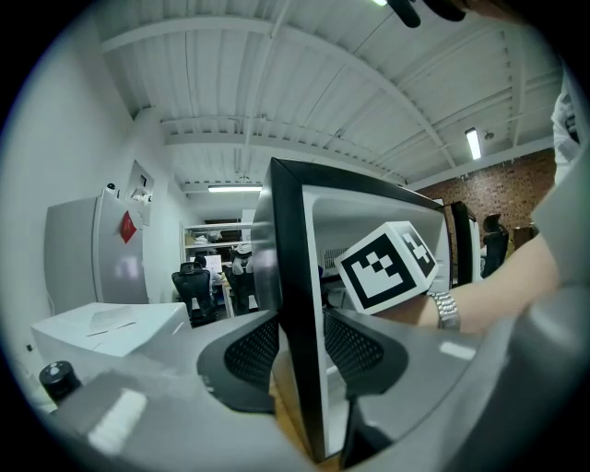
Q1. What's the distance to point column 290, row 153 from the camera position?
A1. I'd estimate 219.0cm.

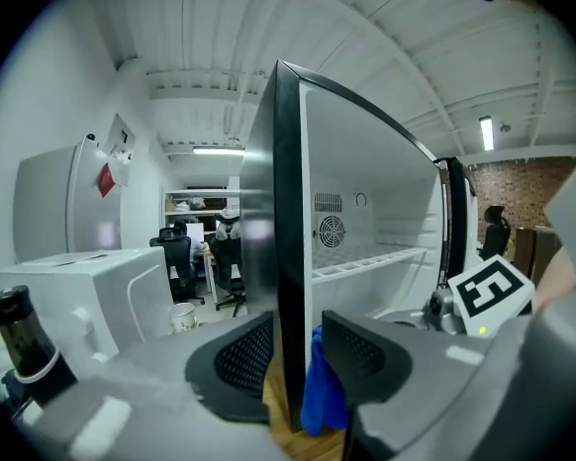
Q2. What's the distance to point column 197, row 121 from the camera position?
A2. I'd estimate 206.4cm.

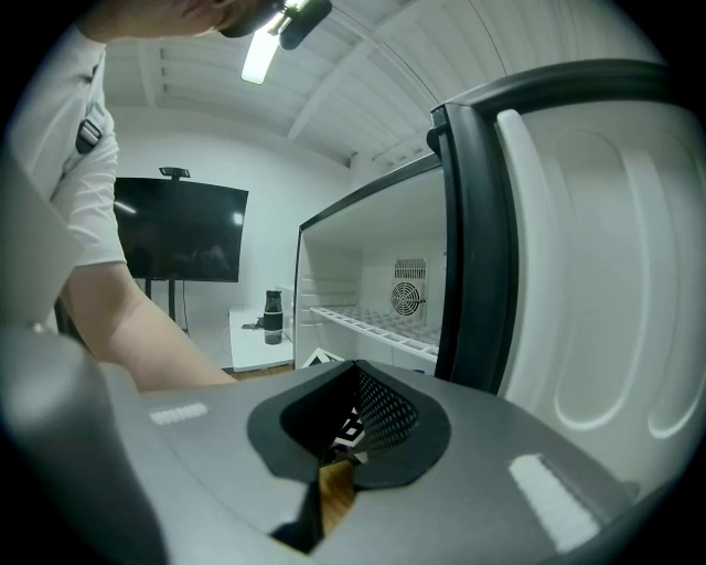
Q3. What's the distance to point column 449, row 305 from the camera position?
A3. I'd estimate 8.9cm.

